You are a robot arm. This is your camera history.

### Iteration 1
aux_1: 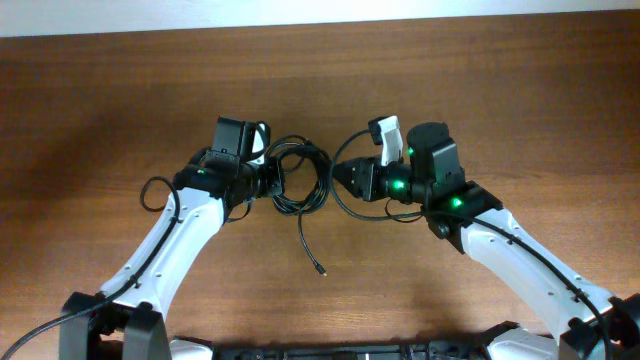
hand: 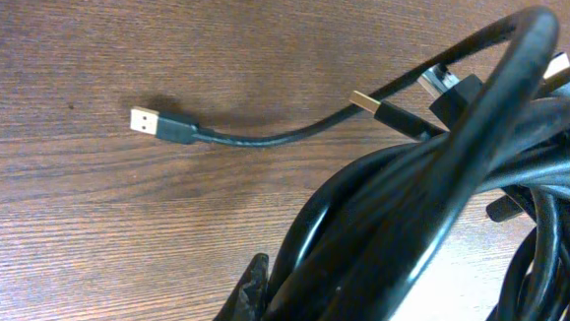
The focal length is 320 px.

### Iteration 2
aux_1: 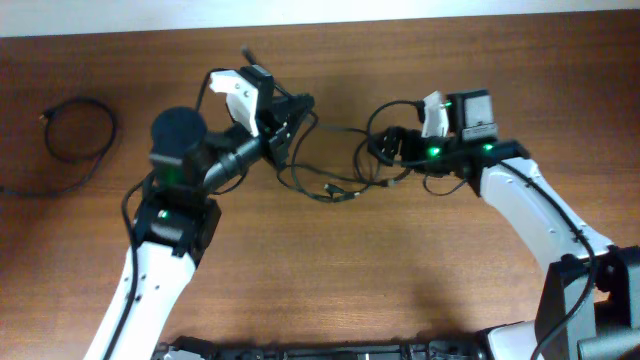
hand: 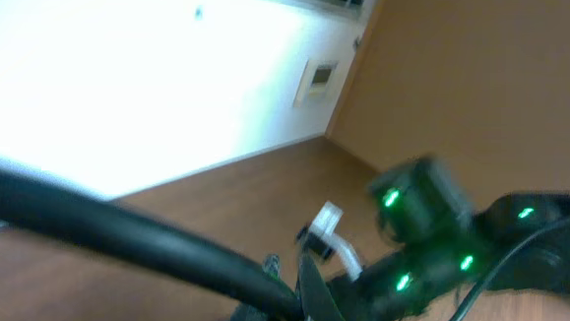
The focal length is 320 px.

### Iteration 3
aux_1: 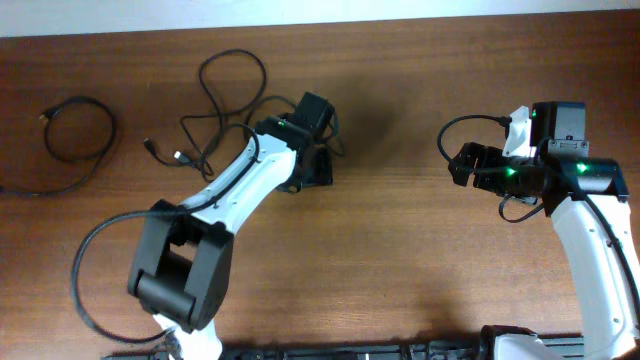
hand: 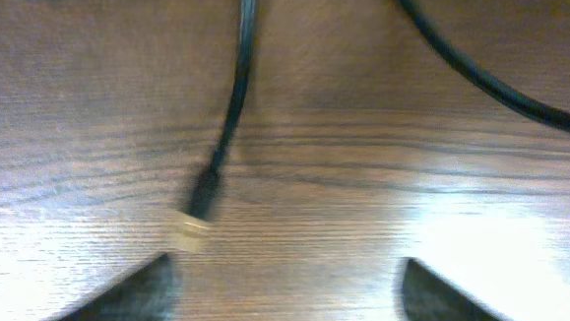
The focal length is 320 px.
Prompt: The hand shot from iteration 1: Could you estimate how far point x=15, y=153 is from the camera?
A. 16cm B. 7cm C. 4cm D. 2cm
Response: A. 16cm

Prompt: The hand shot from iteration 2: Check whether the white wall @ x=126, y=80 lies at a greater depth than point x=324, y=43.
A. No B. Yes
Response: A. No

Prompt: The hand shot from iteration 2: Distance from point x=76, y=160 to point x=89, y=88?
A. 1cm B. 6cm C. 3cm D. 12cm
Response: D. 12cm

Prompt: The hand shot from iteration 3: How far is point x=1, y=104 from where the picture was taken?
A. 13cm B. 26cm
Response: A. 13cm

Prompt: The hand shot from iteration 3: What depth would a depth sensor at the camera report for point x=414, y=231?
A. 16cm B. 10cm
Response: A. 16cm

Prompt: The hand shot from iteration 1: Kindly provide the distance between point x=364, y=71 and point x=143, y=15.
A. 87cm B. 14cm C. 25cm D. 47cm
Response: B. 14cm

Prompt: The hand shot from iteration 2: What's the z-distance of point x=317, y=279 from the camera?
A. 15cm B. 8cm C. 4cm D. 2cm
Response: B. 8cm

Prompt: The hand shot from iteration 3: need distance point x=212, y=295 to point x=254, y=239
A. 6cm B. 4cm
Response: B. 4cm

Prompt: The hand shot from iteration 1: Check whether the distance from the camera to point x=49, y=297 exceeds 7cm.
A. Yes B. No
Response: A. Yes

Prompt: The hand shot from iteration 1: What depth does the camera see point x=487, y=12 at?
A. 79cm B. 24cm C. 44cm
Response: B. 24cm

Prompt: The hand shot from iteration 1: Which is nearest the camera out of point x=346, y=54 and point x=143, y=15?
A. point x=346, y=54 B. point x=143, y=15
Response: B. point x=143, y=15

